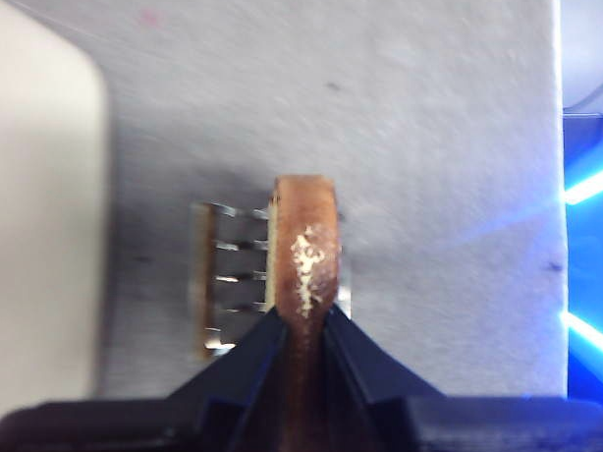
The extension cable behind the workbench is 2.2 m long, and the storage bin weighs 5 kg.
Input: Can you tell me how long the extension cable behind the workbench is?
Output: The extension cable is 2.2 m long.
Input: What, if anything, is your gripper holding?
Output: It is holding a narrow brown object with a paler patch on it, which looks like a slice of bread seen edge-on.
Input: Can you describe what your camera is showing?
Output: A dark gripper holds a narrow brown object above a small metal rack on a grey surface, with a pale rounded object on the left and bright blue lights on the right.
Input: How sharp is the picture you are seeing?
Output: Somewhat blurry, especially near the edges.
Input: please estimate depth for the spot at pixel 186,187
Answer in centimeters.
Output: about 30cm
